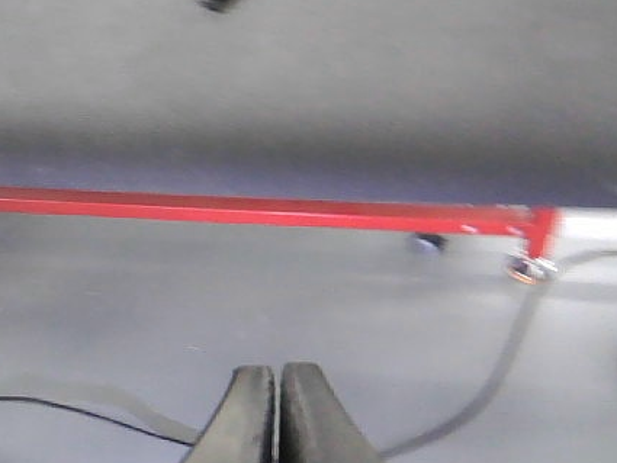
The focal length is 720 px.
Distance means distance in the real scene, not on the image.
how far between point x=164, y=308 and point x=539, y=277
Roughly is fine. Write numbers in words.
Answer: seventy-four centimetres
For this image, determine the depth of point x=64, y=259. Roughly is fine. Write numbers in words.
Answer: one hundred fifty-eight centimetres
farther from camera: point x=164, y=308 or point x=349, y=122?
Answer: point x=164, y=308
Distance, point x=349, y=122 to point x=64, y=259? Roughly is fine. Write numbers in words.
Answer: one hundred eighteen centimetres
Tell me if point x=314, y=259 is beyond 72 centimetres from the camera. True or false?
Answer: true
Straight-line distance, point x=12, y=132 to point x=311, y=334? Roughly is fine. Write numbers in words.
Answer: eighty-one centimetres
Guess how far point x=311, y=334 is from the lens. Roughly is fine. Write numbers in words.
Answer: one hundred thirty centimetres
